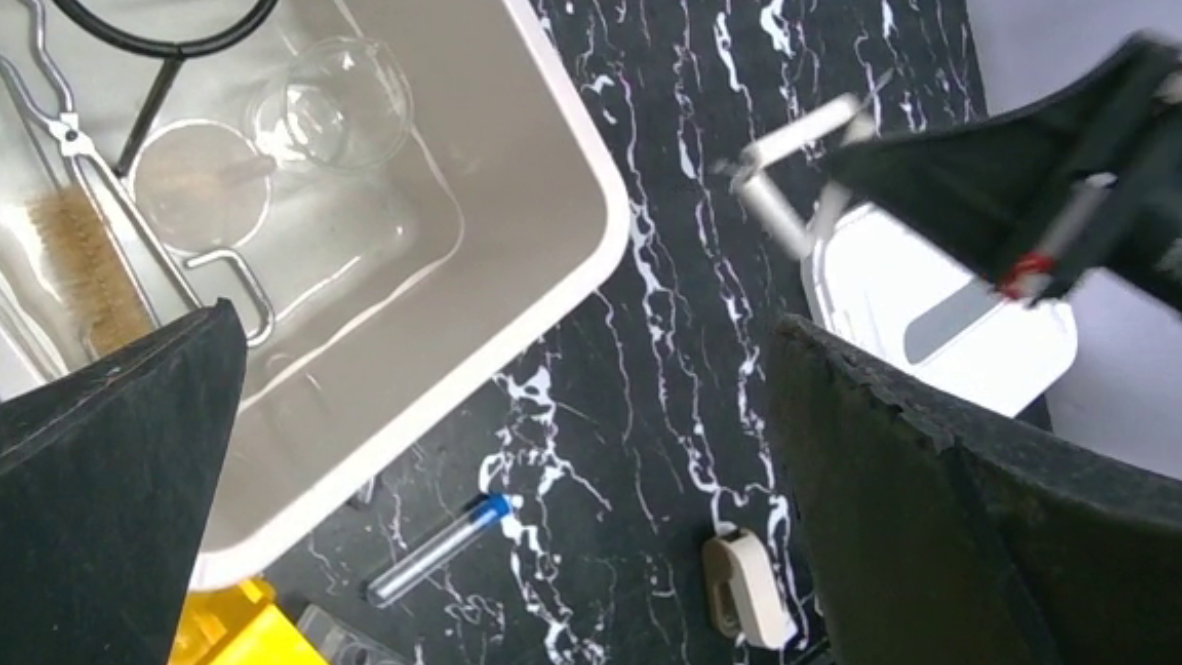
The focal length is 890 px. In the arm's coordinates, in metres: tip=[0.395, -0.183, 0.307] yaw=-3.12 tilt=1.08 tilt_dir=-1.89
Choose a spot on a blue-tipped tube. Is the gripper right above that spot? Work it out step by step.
Blue-tipped tube: pixel (487, 514)
Spot straight below the gripper: (157, 313)
Offset right in the picture ≈ 0.166 m
Offset up in the picture ≈ -0.103 m
Picture right, in the arm's axes = (cos(yaw), sin(yaw)) = (cos(-3.12), sin(-3.12)) = (-1.000, -0.022)
Picture up, in the arm's axes = (-sin(yaw), cos(yaw)) = (0.022, -1.000)
Move = offset right × picture right + offset up × picture up = 0.166 × (-1.000, -0.022) + (-0.103) × (0.022, -1.000) = (-0.168, 0.099) m
Target = tip + move = (0.395, -0.183) + (-0.168, 0.099) = (0.227, -0.084) m
Distance to move = √((-0.168)² + 0.099²) = 0.195 m
Lined up (within 0.02 m)? 0.195 ≥ 0.02, so no
